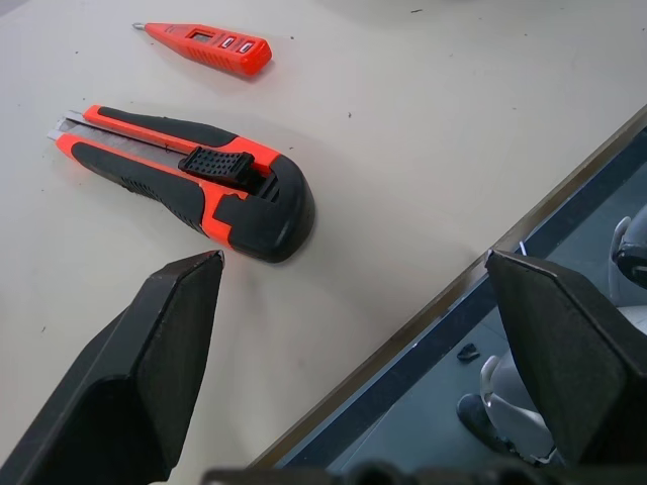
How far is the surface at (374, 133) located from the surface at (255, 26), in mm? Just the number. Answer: 104
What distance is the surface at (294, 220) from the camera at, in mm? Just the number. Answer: 121
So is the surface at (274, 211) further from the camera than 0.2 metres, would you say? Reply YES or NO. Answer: NO
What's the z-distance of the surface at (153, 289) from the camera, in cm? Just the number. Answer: 7.4
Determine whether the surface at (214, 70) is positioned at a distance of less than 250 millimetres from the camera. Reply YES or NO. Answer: YES
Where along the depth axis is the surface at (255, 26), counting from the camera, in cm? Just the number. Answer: 20.0
